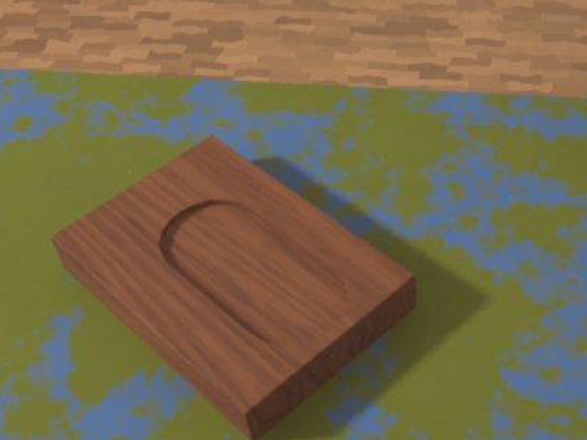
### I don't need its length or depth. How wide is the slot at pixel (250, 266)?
48 mm

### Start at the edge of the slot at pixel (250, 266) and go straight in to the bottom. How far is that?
3 mm

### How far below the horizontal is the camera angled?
45 degrees

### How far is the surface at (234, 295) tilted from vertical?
90 degrees

